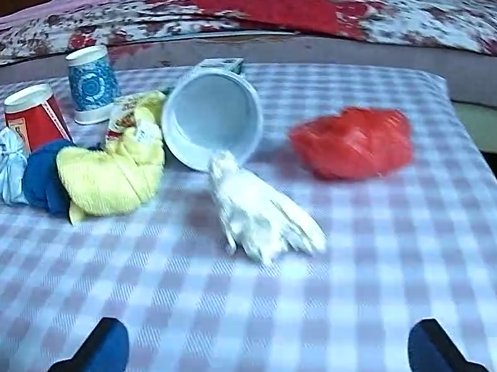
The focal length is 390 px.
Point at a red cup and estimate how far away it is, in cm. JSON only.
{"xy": [32, 110], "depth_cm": 30.6}
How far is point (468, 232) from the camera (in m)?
0.24
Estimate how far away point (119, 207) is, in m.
0.27
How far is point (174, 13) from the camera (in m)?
0.60
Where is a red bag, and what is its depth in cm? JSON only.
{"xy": [355, 144], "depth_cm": 26.5}
